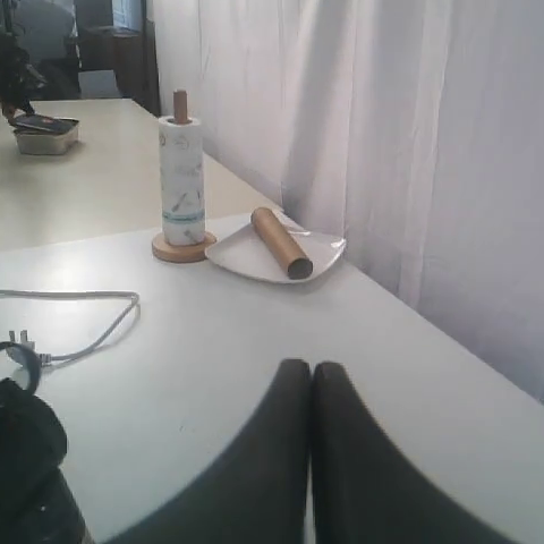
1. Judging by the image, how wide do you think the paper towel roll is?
7.4 cm
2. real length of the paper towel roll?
23.2 cm
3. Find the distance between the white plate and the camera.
106.7 cm
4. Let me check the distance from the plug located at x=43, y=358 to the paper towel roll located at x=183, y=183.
37.9 cm
